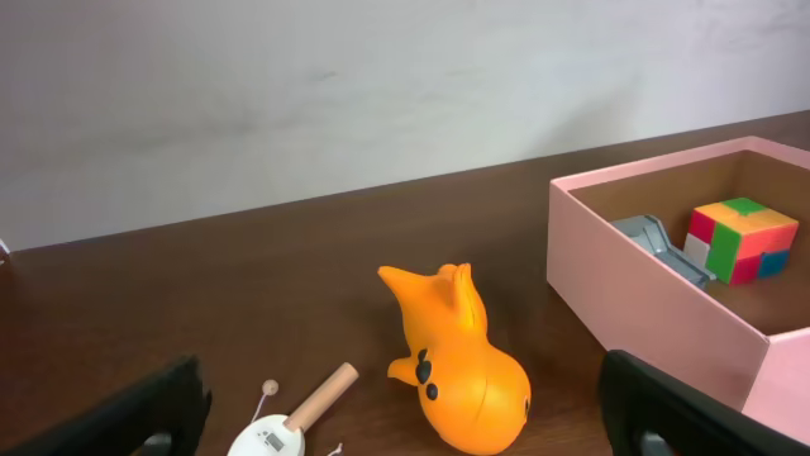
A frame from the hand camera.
1. How far is the orange toy from the closed-fingertip point along each camera axis (x right, y down, z forward)? Report x, y, z in centimeters, measured from the fingertips.
(3.5, 4.7, 12.9)
